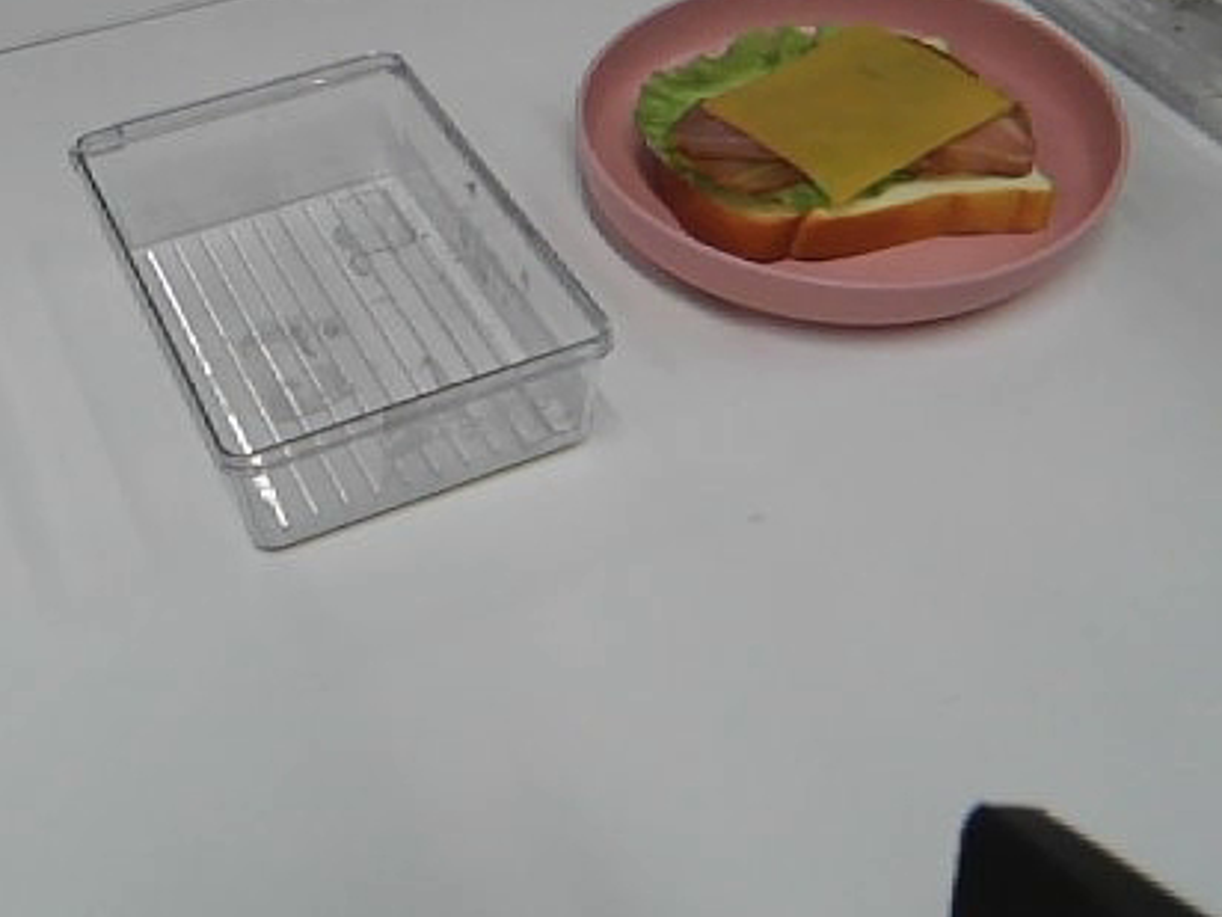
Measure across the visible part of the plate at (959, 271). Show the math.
Actual size ≈ 20.4 cm
Opposite edges: (579, 149), (1125, 149)
Apparent size = 1125 - 579 = 546 px
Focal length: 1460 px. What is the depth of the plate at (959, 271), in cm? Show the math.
Depth = focal length * actual size / apparent size = 1460 * 20.4 / 546 = 54.5 cm
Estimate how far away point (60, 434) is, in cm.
51.7
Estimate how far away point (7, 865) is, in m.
0.404
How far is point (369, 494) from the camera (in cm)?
47.9
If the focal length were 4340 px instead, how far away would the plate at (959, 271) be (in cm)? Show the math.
Depth = focal length * actual size / apparent size = 4340 * 20.4 / 546 = 162.2 cm
